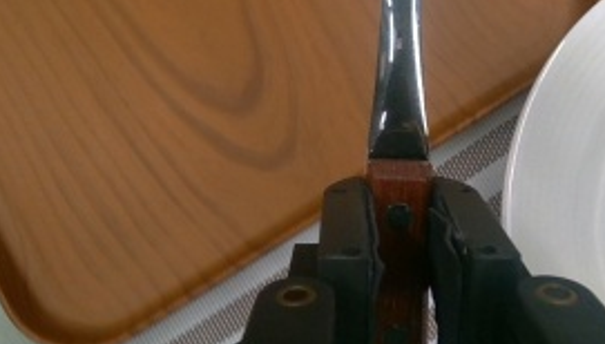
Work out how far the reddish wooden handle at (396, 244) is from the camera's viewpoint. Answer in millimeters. 93 millimeters
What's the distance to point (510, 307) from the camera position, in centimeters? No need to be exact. 7 centimeters
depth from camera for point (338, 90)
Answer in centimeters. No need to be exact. 20 centimeters
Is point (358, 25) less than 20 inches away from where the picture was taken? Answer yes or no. yes
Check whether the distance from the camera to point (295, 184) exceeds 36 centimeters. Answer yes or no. no
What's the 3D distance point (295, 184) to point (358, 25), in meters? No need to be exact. 0.07 meters
